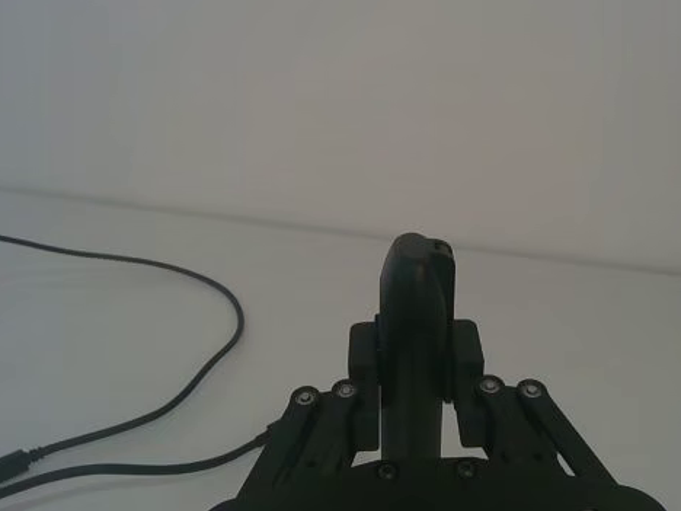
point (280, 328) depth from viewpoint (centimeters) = 40
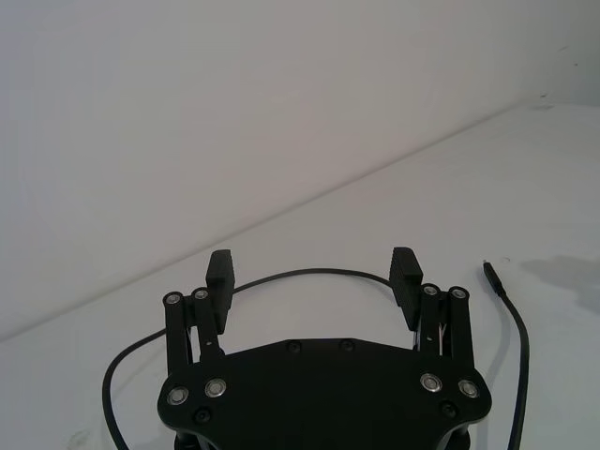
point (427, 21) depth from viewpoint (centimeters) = 52
